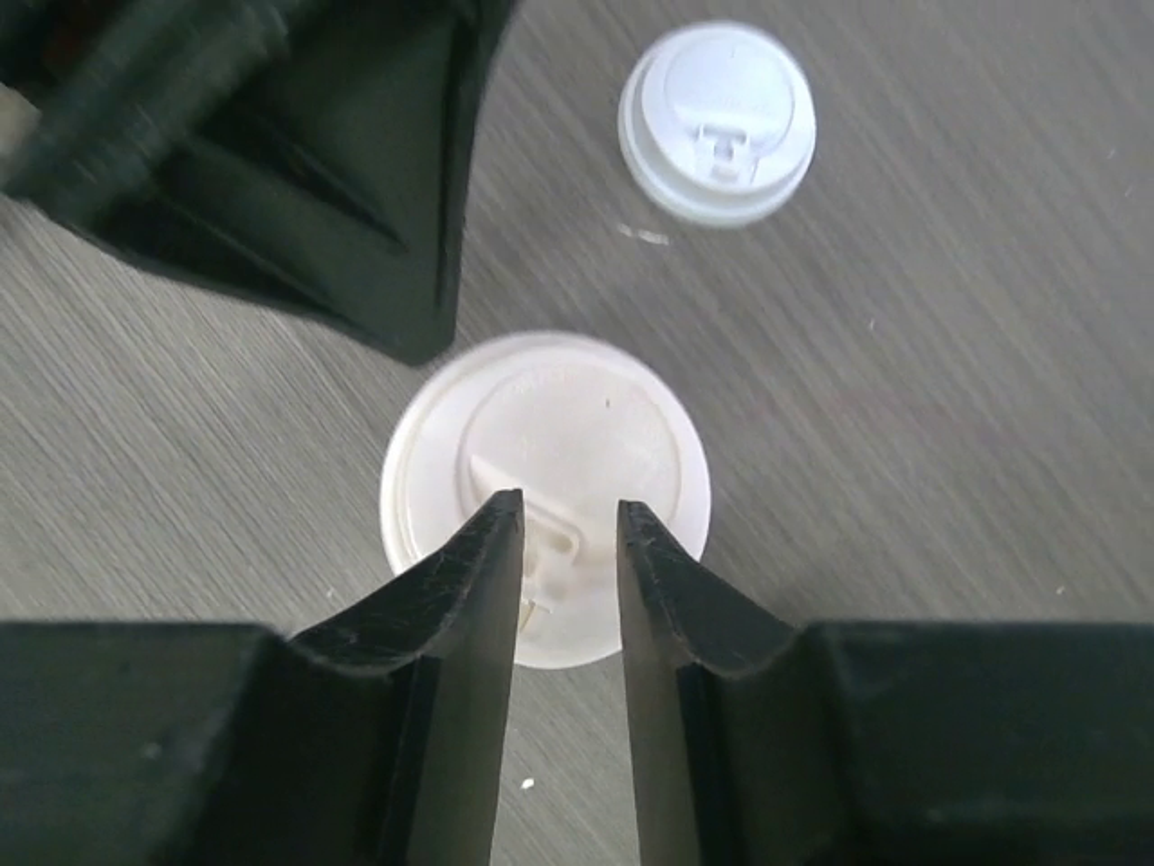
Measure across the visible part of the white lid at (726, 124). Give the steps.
Real size ≈ 8.6 cm
Endpoints: (619, 124), (815, 124)
Apparent size = 815 − 619 = 196 px
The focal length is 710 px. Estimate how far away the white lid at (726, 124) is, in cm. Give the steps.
Distance = focal length × real size / apparent size = 710 × 8.6 / 196 = 31.2 cm
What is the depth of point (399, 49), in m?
0.10
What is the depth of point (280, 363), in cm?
29.0
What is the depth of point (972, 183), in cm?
33.6
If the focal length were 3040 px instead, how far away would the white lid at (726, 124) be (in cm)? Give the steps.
Distance = focal length × real size / apparent size = 3040 × 8.6 / 196 = 133.4 cm
